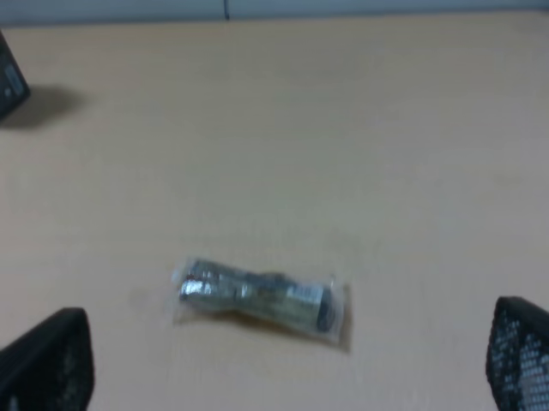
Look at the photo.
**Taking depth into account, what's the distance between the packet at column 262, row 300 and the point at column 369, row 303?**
9.1 cm

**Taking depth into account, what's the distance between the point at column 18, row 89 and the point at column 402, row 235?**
41.0 cm

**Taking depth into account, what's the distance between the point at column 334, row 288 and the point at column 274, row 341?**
6.5 cm

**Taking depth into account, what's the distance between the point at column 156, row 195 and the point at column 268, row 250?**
11.9 cm

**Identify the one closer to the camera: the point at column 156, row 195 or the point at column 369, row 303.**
the point at column 369, row 303

